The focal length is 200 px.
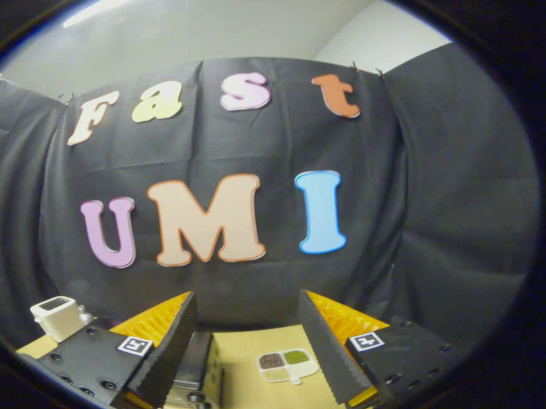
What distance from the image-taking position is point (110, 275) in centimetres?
54.7

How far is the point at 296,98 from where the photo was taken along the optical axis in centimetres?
70.0

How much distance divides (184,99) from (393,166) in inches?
35.27

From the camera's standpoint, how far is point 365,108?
0.750 metres

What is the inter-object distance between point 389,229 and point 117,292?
3.716 feet

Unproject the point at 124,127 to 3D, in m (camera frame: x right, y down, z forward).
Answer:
(-0.575, -0.367, 0.594)

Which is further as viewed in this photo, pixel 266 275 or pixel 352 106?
pixel 352 106

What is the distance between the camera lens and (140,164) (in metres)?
0.592

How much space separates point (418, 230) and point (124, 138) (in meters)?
1.243

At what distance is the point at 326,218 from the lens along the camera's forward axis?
673 mm

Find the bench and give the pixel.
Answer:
[281,404]

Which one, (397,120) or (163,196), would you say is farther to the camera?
(397,120)

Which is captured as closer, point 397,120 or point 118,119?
point 118,119

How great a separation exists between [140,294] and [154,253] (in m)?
0.215

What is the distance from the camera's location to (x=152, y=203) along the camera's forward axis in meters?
0.585

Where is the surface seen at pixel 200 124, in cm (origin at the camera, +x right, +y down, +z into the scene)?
(-24.8, -33.4, 63.9)

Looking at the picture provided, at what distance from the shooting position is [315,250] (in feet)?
2.162

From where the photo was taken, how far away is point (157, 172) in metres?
0.597
